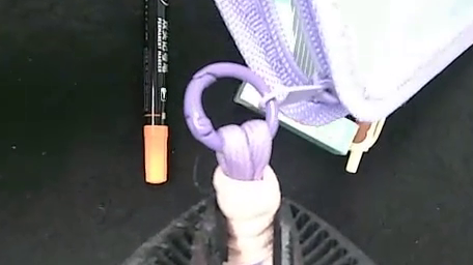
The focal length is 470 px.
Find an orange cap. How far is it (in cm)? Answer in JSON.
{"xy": [156, 135], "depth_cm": 20.8}
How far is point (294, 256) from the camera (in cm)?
11.0
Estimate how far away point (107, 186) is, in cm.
21.1
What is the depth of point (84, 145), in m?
0.208
